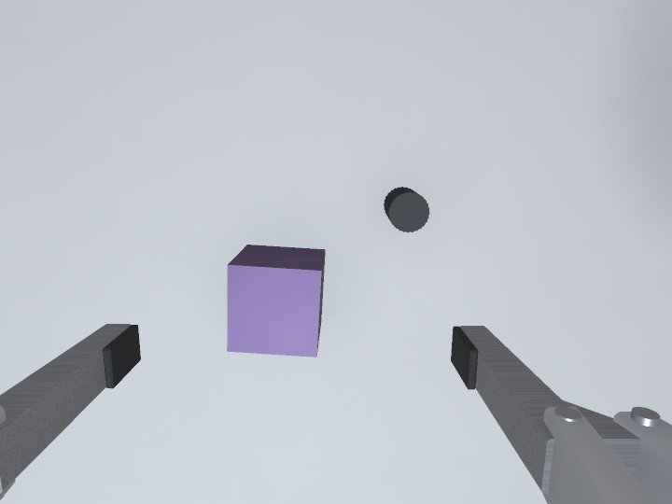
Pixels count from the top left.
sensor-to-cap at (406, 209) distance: 0.207 m
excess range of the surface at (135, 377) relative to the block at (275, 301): 0.057 m
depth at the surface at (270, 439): 0.268 m
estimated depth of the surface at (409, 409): 0.262 m
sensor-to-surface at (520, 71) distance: 0.219 m
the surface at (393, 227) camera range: 0.237 m
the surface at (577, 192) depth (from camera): 0.232 m
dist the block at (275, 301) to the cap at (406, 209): 0.073 m
